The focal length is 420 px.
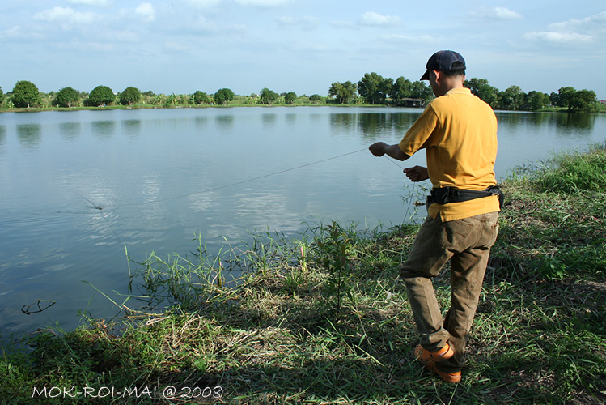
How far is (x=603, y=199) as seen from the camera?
18.1 feet

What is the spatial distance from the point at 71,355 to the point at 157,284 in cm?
172

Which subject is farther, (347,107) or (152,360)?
(347,107)

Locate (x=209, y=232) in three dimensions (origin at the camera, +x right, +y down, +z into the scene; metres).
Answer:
(-1.44, 0.46, 6.47)

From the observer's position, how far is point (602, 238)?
14.0 feet

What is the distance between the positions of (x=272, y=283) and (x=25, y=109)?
5288 centimetres

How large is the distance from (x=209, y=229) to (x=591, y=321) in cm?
501

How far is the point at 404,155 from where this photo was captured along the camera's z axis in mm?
2591

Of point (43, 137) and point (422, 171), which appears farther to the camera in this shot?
point (43, 137)

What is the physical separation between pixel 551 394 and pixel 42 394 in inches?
120

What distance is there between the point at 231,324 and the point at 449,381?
1.72 m

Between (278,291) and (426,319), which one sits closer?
(426,319)

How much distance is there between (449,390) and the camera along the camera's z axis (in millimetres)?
2528

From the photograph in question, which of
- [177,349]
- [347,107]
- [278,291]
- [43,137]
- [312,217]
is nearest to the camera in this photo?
[177,349]

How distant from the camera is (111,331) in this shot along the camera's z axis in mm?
3781

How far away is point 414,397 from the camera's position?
97.2 inches

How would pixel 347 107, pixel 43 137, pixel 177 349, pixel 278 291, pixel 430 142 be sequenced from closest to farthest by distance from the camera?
pixel 430 142, pixel 177 349, pixel 278 291, pixel 43 137, pixel 347 107

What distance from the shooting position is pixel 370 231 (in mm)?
6517

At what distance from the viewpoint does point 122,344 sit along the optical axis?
3.12 meters

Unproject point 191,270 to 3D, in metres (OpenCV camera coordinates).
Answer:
(-1.26, 0.77, 4.71)

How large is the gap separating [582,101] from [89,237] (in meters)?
59.0

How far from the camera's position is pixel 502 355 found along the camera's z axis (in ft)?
9.06

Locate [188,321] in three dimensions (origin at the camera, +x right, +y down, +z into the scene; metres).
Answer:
(-0.92, 0.96, 3.37)
